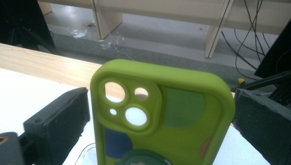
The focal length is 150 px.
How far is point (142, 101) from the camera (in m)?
0.071
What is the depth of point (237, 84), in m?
1.229
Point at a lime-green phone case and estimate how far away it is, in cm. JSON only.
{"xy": [165, 113], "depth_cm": 8.2}
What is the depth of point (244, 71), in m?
1.353
